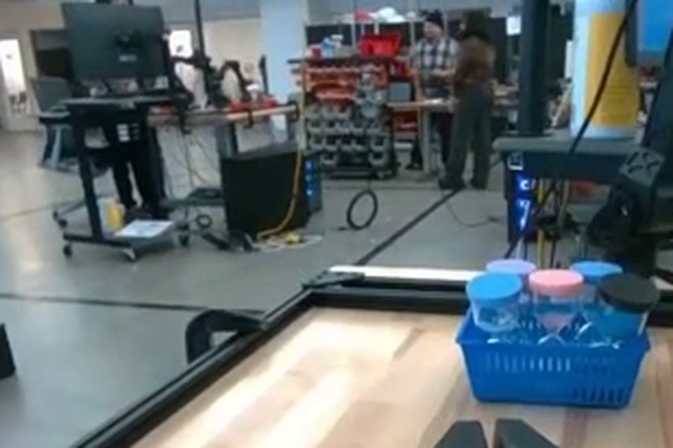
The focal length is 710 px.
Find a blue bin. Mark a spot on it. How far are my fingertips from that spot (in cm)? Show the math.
Where the fingertips would meet: pixel (489, 447), depth ≈ 11.0 cm
Blue bin: pixel (571, 375), depth ≈ 56.3 cm
Forward = object depth − fingertip depth = 56.3 − 11.0 = 45.3 cm
Right of the fingertips ≈ 10.7 cm
Down from the fingertips ≈ 2.2 cm
Straight-line distance = √(forward² + right² + down²) = √(45.3² + 10.7² + 2.2²) = 46.6 cm
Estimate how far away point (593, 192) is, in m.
1.095
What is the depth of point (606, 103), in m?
1.085
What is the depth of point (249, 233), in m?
4.463
